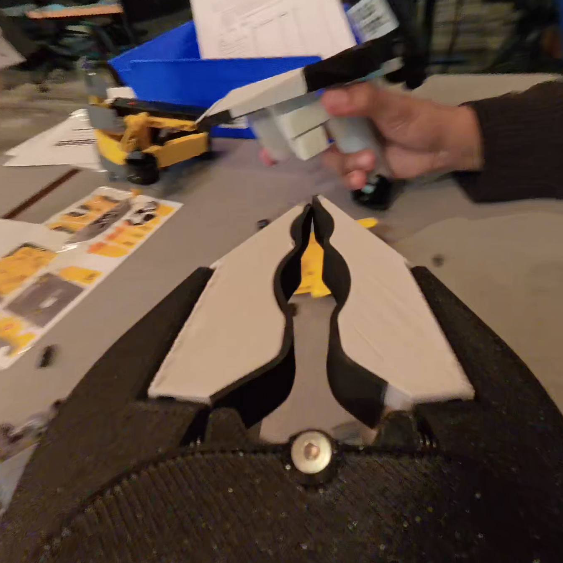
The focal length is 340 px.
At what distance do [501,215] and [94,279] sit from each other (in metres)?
0.357

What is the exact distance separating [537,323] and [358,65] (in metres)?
0.204

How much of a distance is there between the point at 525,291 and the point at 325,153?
18.6 centimetres

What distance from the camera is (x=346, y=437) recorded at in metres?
0.192

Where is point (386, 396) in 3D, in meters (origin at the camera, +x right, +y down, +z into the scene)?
(0.021, 0.021, 0.067)

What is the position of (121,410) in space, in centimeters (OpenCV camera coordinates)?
(-2.8, 2.2, 6.9)

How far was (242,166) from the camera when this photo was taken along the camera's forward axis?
392 millimetres

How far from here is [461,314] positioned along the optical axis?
3.09 inches

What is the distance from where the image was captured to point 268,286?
9.1 cm

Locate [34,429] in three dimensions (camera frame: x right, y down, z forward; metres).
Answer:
(-0.143, 0.083, 0.232)

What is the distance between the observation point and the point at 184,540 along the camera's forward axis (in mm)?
50

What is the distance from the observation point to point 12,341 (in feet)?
0.946

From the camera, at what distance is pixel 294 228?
0.112 metres

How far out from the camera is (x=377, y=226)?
0.942 ft

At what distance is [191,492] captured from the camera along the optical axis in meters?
0.054

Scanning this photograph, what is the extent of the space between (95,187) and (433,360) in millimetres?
451
